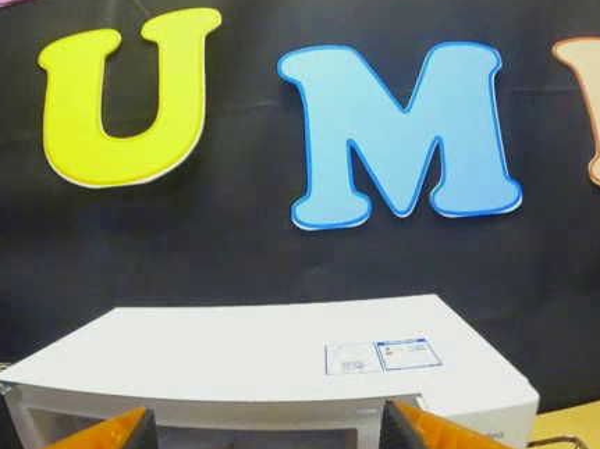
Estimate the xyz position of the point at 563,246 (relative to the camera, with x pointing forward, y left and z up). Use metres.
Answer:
(0.618, -0.418, -0.039)

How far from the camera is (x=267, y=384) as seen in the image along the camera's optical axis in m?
0.29

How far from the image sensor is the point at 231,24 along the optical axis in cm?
65.2

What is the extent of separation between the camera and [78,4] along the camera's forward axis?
0.65m

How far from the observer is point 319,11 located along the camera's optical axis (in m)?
0.65

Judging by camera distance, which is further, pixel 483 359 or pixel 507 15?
pixel 507 15

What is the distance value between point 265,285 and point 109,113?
39.9 centimetres

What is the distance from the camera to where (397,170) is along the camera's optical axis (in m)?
0.64

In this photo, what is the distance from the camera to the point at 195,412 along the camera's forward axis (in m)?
0.27

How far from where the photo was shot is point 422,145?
641mm

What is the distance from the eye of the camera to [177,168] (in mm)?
650

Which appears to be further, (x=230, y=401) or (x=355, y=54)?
(x=355, y=54)

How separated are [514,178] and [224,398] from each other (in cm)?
56.3

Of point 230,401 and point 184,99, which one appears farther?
point 184,99

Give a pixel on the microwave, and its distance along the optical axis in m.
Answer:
(256, 371), 0.319 m

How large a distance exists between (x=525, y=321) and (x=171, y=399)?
0.56 m

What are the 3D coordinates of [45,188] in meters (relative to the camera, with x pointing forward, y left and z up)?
(0.644, 0.416, 0.069)

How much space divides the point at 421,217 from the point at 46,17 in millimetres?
773
